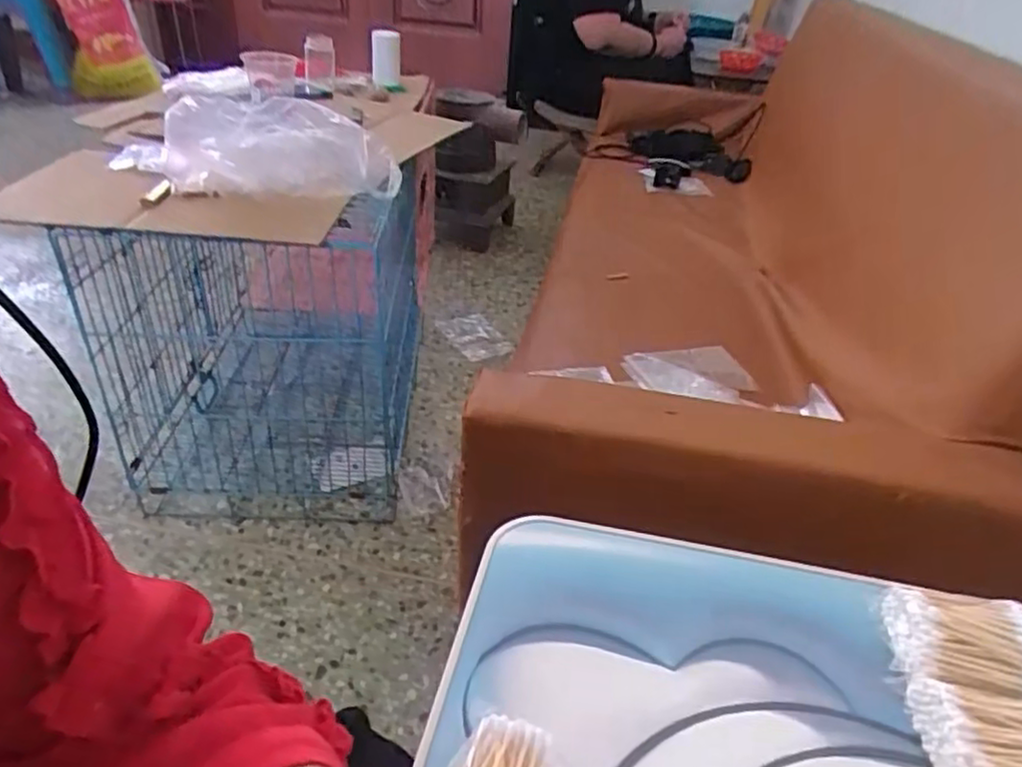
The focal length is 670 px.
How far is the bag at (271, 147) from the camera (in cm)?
95.3
